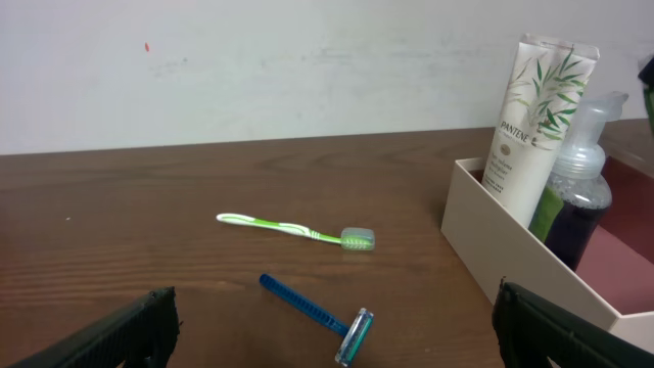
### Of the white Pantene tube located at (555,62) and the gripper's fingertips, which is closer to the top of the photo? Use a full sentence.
The white Pantene tube located at (555,62) is closer to the top edge than the gripper's fingertips.

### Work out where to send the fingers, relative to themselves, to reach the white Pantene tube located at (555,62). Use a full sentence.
The hand-frame displacement from the fingertips to the white Pantene tube is 162 mm right, 47 mm up and 178 mm forward.

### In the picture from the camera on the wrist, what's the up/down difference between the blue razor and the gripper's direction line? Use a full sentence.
In the tool frame, the up-or-down offset from the tool line to the blue razor is 145 mm down.

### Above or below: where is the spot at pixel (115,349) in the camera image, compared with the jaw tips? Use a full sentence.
In the camera image, the spot at pixel (115,349) is below the jaw tips.

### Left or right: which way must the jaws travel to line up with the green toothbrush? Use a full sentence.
Compared with the jaws, the green toothbrush is off to the right.

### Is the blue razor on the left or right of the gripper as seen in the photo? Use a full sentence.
Aligning the TCP with the blue razor requires a shift to the right.

